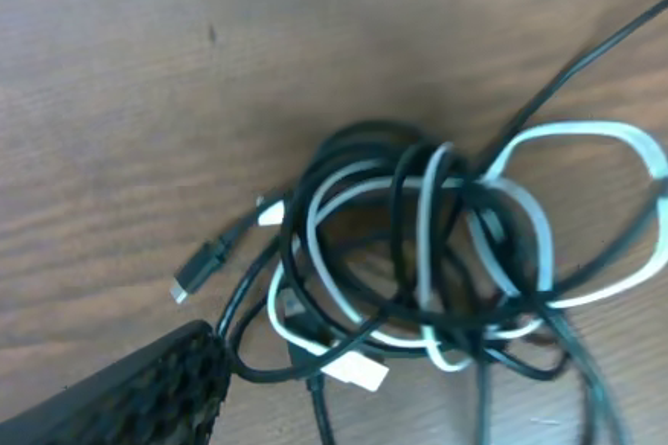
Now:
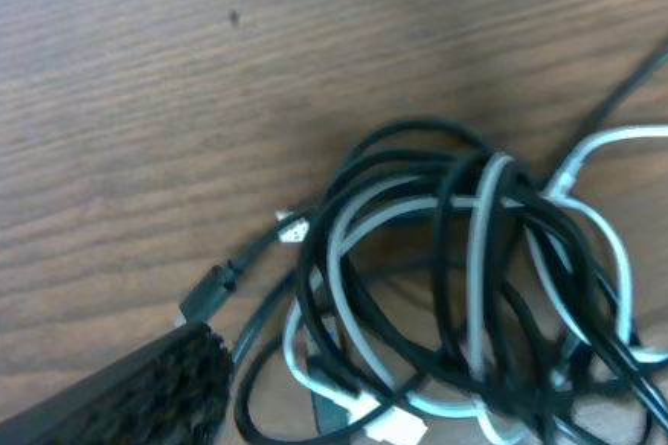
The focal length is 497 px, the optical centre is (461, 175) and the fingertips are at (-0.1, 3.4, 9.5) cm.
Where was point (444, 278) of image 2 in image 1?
[400, 245]
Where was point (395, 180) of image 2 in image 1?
[359, 165]
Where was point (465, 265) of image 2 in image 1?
[415, 231]
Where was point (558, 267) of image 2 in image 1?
[491, 236]
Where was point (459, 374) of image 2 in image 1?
[410, 309]
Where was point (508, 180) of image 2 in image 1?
[447, 164]
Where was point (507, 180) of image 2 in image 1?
[447, 165]
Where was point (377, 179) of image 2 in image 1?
[344, 164]
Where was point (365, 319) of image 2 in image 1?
[336, 275]
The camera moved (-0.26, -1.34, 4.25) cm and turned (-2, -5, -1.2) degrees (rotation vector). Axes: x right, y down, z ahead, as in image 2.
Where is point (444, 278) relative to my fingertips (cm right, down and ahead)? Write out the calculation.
Same point in image 1: (400, 245)
Lens distortion: small
Corrected for the turn = (400, 245) rotated by (2, 5, 1.2) degrees = (443, 226)
Disparity in y = 226 - 278 = -52 px
Pixels from centre = 226 - 175 = 51 px
Depth = (focal length * move down - pixels from centre * move ahead) / disparity = (497 * (-1.34) - 51 * 4.25) / (-52) = (-665.98 - 216.75) / (-52) = -882.73 / (-52) = 17.0 cm
Right of the camera = (x - centre x) * depth / focal length = (444 - 461) * 17.0 / 497 = -0.6 cm
Down from the camera = (y - centre y) * depth / focal length = (278 - 175) * 17.0 / 497 = 3.5 cm
Offset = (right, down, depth) - fingertips = (-0.6, 3.5, 17.0) - (-0.1, 3.4, 9.5) = (-0.5, 0.1, 7.5) cm
If I closed now, would that point be between the fingertips? no
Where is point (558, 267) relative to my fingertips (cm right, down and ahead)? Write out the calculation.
Same point in image 1: (491, 236)
Lens distortion: small
Corrected for the turn = (491, 236) rotated by (2, 5, 1.2) degrees = (534, 220)
Disparity in y = 220 - 267 = -47 px
Pixels from centre = 220 - 175 = 45 px
Depth = (focal length * move down - pixels from centre * move ahead) / disparity = (497 * (-1.34) - 45 * 4.25) / (-47) = (-665.98 - 191.25) / (-47) = -857.23 / (-47) = 18.2 cm
Right of the camera = (x - centre x) * depth / focal length = (558 - 461) * 18.2 / 497 = 3.6 cm
Down from the camera = (y - centre y) * depth / focal length = (267 - 175) * 18.2 / 497 = 3.4 cm
Offset = (right, down, depth) - fingertips = (3.6, 3.4, 18.2) - (-0.1, 3.4, 9.5) = (3.7, 0.0, 8.7) cm
If I closed now, would that point be between the fingertips? no
